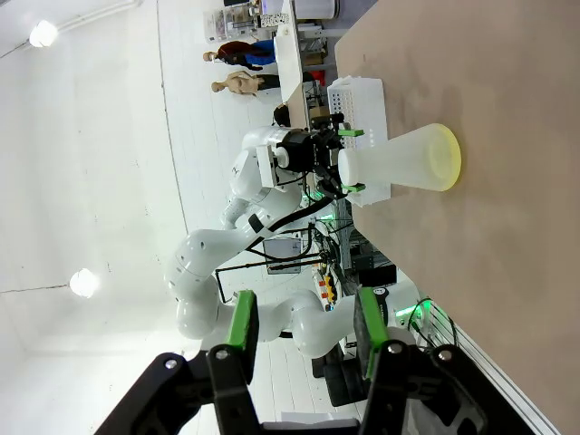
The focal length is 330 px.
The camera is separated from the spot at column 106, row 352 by 3.74 meters.
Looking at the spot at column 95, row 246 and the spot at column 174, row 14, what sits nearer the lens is the spot at column 174, row 14.
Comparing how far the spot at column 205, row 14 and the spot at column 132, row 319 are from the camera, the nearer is the spot at column 205, row 14.
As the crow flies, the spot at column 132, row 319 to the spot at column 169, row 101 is 3.15 meters.
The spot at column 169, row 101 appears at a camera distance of 4.01 meters.
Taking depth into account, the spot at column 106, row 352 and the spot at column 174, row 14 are 4.70 meters apart.
